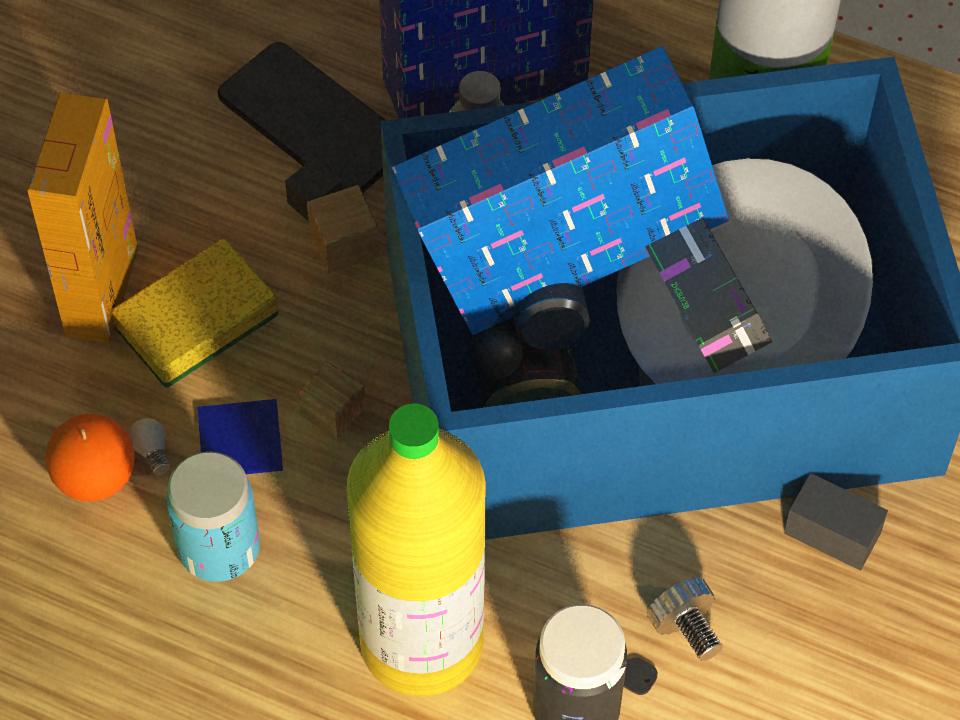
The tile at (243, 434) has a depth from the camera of 1.89 meters.
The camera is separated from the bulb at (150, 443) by 1.86 meters.
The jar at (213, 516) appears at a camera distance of 1.75 meters.
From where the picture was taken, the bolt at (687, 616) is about 1.78 meters away.
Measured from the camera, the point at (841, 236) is 1.82 meters away.
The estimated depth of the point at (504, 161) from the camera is 1.69 meters.
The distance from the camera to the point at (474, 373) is 1.92 meters.
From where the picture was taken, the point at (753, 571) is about 1.84 meters away.
